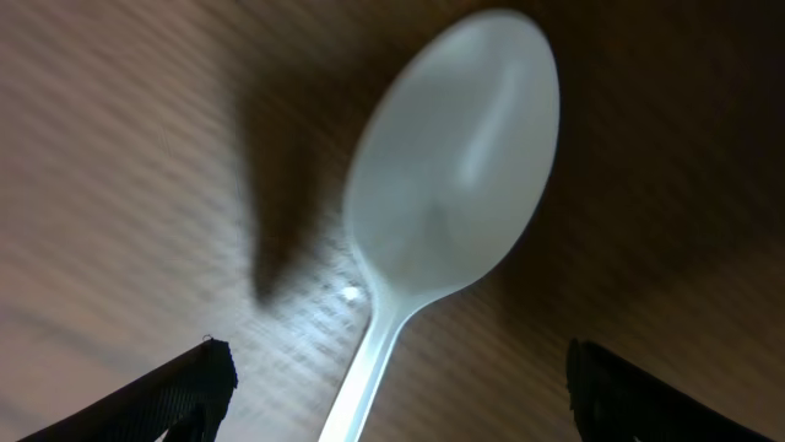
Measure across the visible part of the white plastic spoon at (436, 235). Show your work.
True span ~ 3.8 cm
Opposite edges: (348, 191), (493, 264)
Apparent span = sqrt((493 - 348)**2 + (264 - 191)**2) = 162 px
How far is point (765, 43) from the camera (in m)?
0.076
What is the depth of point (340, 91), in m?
0.083
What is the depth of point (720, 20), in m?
0.075
